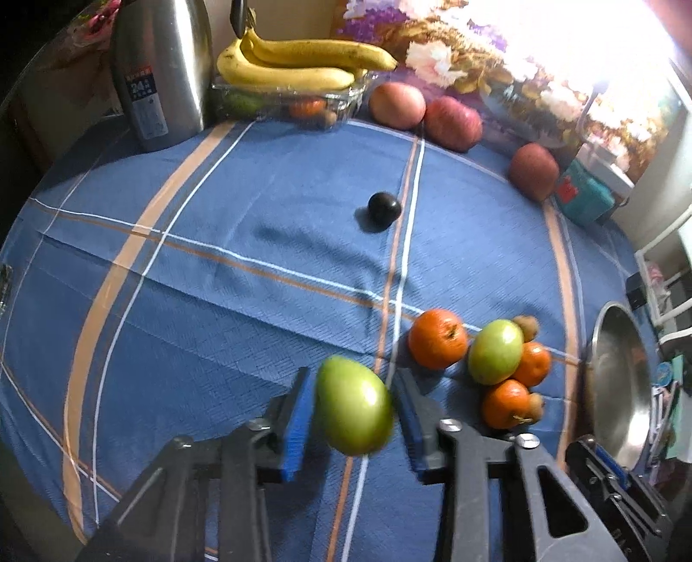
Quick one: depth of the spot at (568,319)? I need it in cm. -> 21.8 centimetres.
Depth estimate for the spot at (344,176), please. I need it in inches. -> 9.1 inches.
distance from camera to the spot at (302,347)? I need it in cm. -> 16.8 centimetres.
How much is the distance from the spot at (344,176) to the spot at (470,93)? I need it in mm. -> 252 millimetres.
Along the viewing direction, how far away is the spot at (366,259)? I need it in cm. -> 20.0 centimetres.
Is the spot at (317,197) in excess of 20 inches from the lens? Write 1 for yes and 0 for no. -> 0
